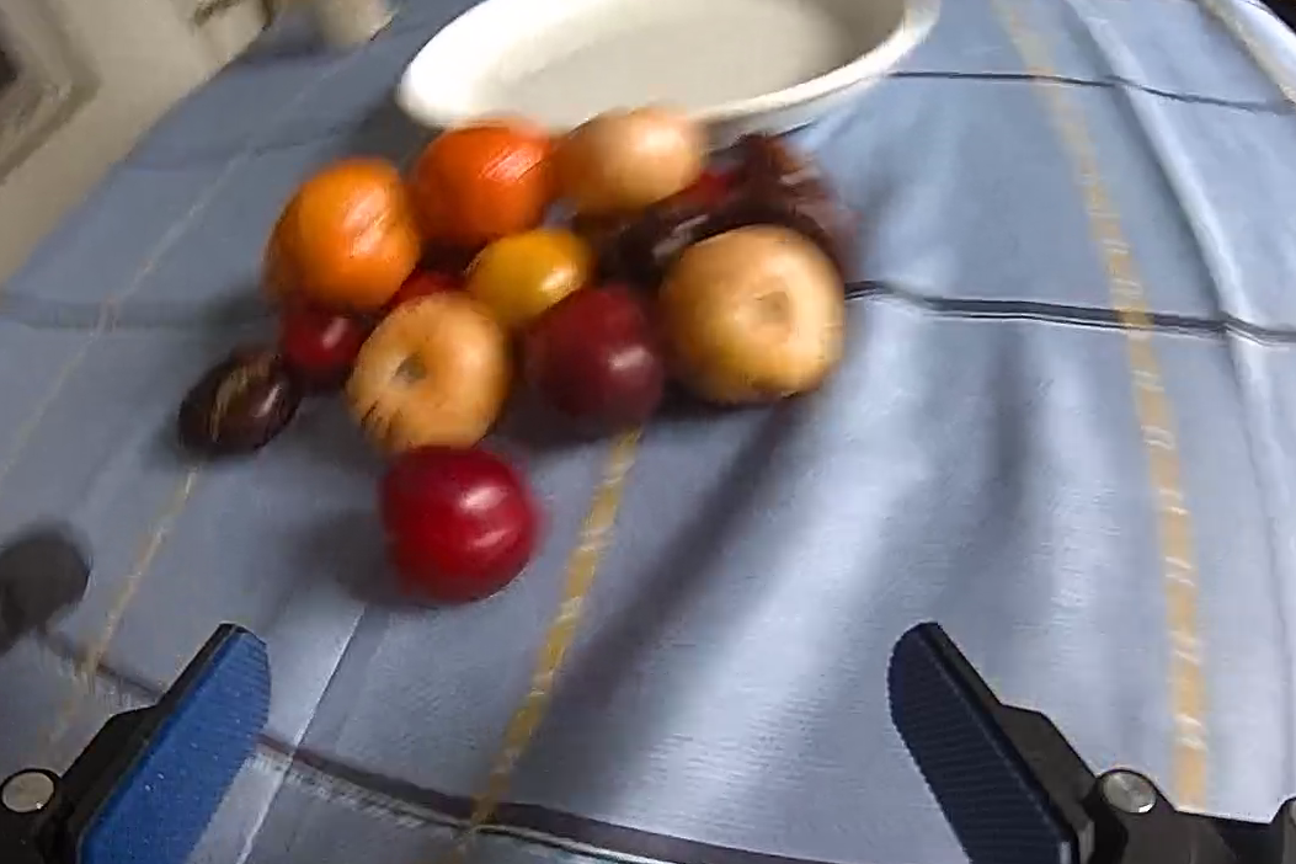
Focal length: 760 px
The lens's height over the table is 6.6 inches.
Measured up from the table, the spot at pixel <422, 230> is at 1.6 inches.
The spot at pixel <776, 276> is 1.3 inches above the table.
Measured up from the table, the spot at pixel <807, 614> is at 0.0 inches.
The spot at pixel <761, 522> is 0.0 inches above the table.
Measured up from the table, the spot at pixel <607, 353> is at 1.1 inches.
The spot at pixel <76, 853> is 4.5 inches above the table.
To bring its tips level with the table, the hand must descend 2.0 inches.
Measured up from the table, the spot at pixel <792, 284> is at 1.2 inches.
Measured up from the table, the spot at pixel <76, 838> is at 4.5 inches.
